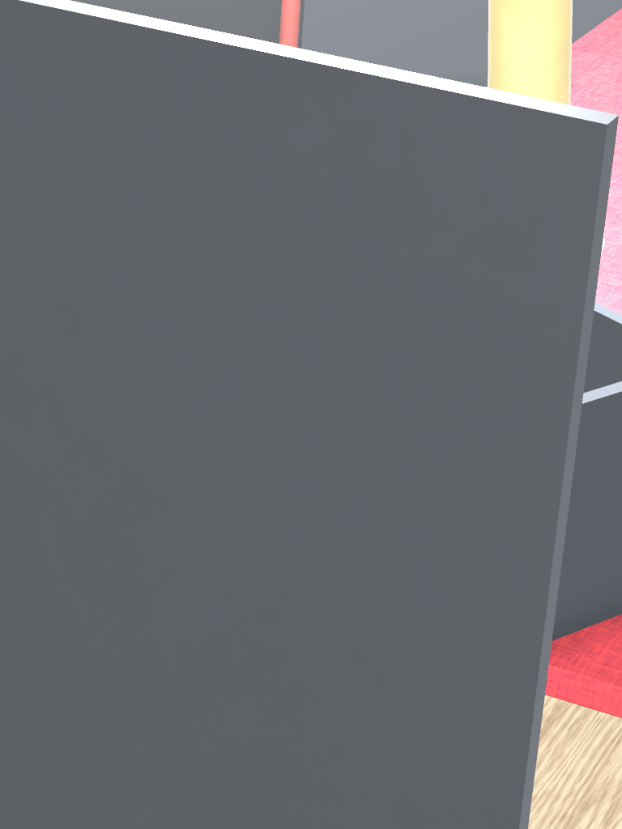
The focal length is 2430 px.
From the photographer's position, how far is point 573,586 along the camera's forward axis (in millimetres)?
2013

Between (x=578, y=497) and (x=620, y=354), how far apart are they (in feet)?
0.564

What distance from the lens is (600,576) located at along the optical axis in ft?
6.664

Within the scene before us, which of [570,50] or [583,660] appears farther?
[570,50]

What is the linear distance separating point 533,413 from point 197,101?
282 millimetres

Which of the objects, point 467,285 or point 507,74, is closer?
point 467,285

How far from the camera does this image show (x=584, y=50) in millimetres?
3522

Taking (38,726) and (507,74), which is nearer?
(38,726)

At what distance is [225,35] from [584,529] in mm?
659

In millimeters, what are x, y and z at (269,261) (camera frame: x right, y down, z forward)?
(-26, -96, 1520)

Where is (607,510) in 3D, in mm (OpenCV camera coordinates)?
(244, 79, 2002)

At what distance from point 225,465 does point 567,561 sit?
1.603 ft

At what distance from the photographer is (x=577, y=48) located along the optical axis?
3.530 meters

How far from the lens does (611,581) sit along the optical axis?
80.49 inches

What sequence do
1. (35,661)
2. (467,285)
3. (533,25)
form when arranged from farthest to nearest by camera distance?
1. (533,25)
2. (35,661)
3. (467,285)

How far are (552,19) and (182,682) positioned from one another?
97.1 cm

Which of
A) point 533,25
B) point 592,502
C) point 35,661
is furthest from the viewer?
point 533,25

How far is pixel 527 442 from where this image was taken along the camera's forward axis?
1.488m

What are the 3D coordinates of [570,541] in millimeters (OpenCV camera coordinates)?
(212, 104, 1987)

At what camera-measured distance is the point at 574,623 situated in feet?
6.673

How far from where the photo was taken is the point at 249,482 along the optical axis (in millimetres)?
1591

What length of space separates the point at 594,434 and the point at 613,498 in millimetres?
76

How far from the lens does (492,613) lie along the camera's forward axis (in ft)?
5.073
